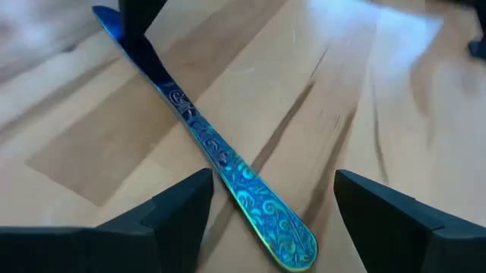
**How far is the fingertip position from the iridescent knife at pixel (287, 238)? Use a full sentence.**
The straight-line distance between the gripper tips and the iridescent knife at pixel (287, 238) is 2.5 cm.

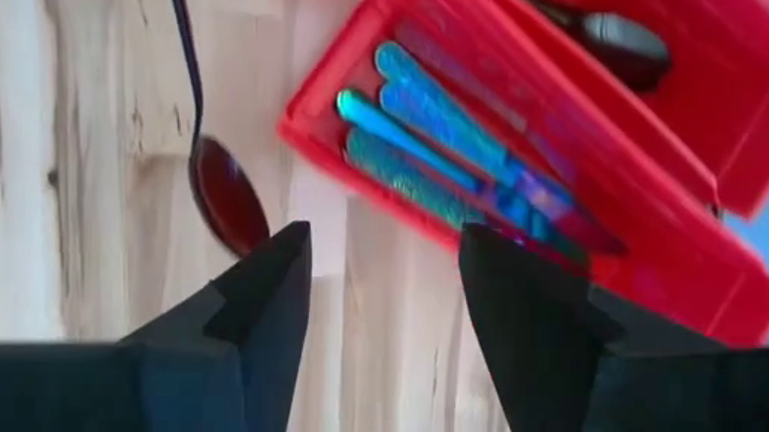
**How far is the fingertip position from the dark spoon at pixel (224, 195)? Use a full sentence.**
The straight-line distance between the gripper tips and the dark spoon at pixel (224, 195) is 20.2 cm.

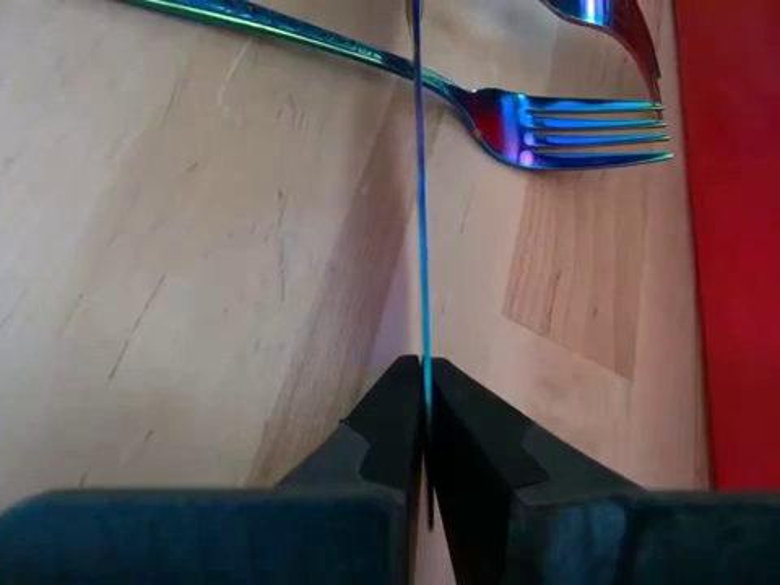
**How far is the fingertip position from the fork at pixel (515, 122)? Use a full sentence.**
The straight-line distance between the gripper tips and the fork at pixel (515, 122) is 6.9 cm.

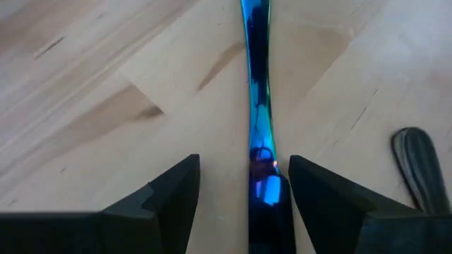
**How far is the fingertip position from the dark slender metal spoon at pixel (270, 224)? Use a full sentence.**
The straight-line distance between the gripper tips and the dark slender metal spoon at pixel (270, 224) is 2.8 cm.

